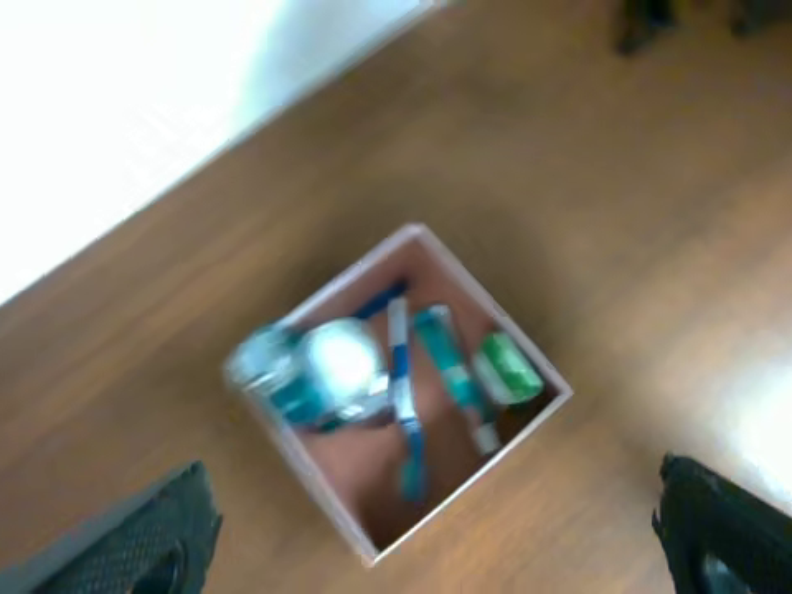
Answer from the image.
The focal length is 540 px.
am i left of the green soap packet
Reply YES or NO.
YES.

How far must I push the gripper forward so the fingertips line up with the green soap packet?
Roughly 28.0 centimetres.

